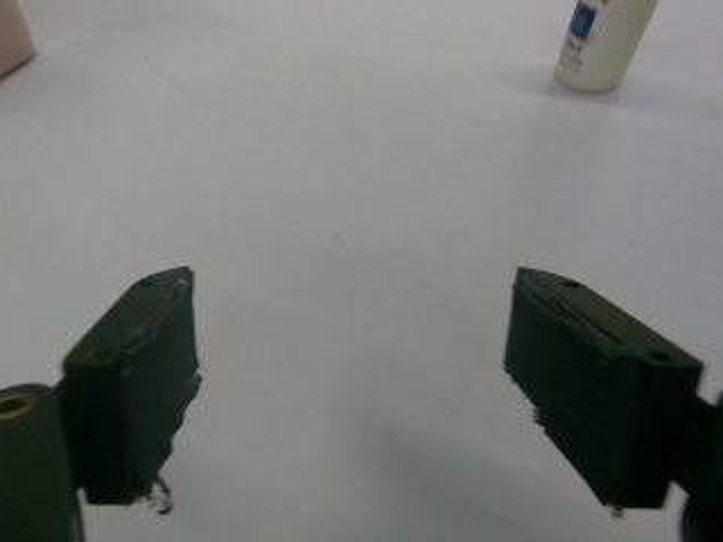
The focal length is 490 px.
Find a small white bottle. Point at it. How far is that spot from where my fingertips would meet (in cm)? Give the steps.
Where the fingertips would meet: at (347, 299), depth ~ 11.2 cm
Small white bottle: at (606, 28), depth ~ 21.2 cm
Ahead = object depth - fingertip depth = 21.2 - 11.2 = 10.0 cm
Right of the fingertips ~ 12.1 cm
Down from the fingertips ~ -11.2 cm
Straight-line distance = sqrt(ahead**2 + right**2 + down**2) = sqrt(10.0**2 + 12.1**2 + (-11.2)**2) = 19.3 cm
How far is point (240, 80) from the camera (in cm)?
26.5
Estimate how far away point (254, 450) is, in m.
0.138
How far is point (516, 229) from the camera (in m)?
0.184
